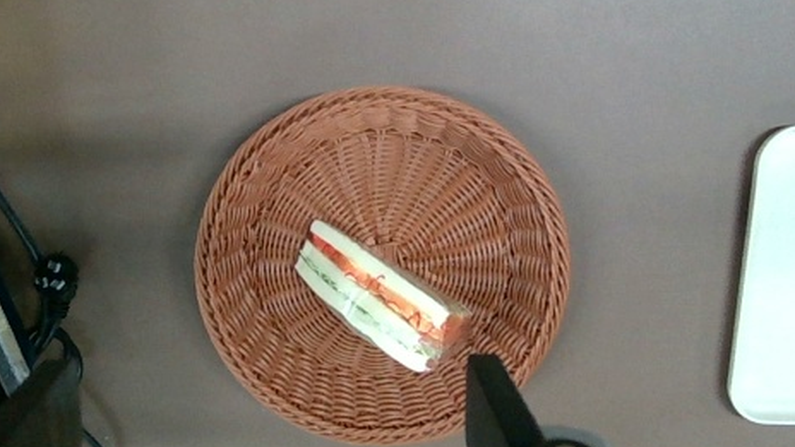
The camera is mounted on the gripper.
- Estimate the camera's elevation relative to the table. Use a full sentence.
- The camera is 21.6 inches above the table.
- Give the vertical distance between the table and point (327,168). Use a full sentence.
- Relative to the table, the height of point (327,168) is 0.6 inches.
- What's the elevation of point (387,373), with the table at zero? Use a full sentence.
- Relative to the table, the height of point (387,373) is 0.7 inches.
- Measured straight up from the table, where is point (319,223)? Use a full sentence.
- Measured up from the table, point (319,223) is at 1.4 inches.
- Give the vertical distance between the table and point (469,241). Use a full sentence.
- Relative to the table, the height of point (469,241) is 0.6 inches.
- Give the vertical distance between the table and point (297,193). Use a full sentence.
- Point (297,193) is 0.6 inches above the table.
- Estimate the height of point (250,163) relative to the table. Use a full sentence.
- Point (250,163) is 2.2 inches above the table.
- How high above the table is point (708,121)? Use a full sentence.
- Relative to the table, the height of point (708,121) is 0.0 inches.
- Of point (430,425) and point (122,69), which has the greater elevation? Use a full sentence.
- The one that's higher is point (430,425).
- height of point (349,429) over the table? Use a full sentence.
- Point (349,429) is 2.3 inches above the table.
